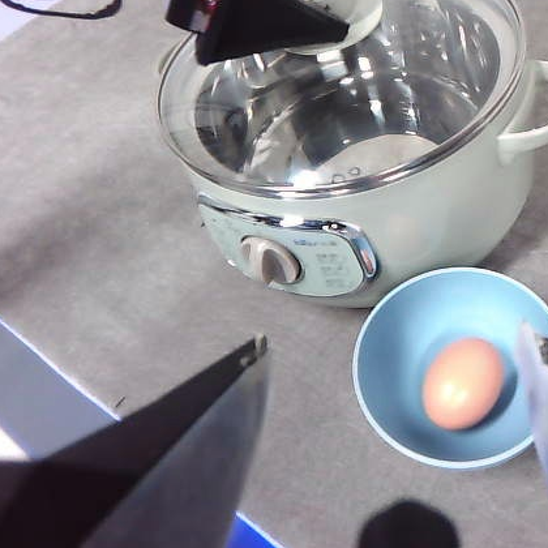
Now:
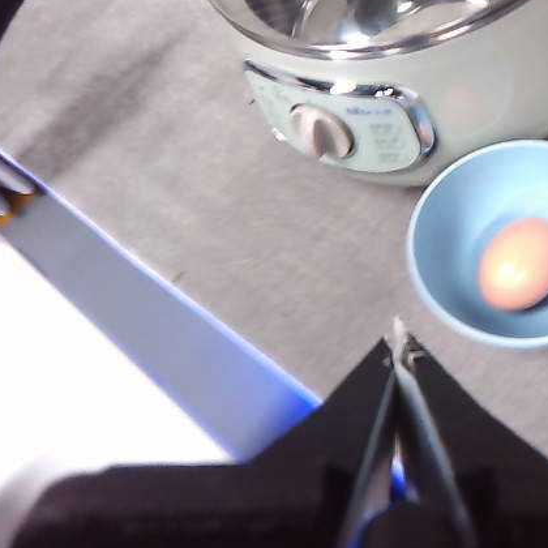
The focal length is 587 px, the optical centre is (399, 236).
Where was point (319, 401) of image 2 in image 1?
[261, 533]
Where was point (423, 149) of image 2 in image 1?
[366, 275]
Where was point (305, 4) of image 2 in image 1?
[256, 141]
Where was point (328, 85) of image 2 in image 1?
[276, 220]
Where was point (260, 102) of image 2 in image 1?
[211, 231]
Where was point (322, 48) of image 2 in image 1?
[273, 189]
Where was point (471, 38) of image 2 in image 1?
[409, 182]
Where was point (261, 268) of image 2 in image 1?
hidden
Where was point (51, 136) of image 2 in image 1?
out of view
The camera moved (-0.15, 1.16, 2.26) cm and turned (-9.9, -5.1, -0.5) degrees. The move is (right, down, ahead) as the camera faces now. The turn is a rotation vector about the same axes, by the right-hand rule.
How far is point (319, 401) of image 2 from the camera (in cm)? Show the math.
Match in image 1: (261, 533)
Lens distortion: small
Without the rotation = (261, 533) rotated by (9.9, 5.1, 0.5) degrees = (321, 410)
Shift in y = 410 - 401 = 9 px, too small to triangulate
Depth by eye ~ 35.0 cm
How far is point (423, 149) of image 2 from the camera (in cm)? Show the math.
Match in image 1: (366, 275)
Lens distortion: small
Without the rotation = (366, 275) rotated by (9.9, 5.1, 0.5) degrees = (419, 173)
Shift in y = 173 - 149 = 24 px
Pixels from centre = 173 - 236 = -63 px
Depth = (focal length * move down - pixels from centre * move ahead) / shift = (587 * 1.16 - (-63) * 2.26) / 24 = (680.92 - (-142.38)) / 24 = 823.3 / 24 = 34.3 cm
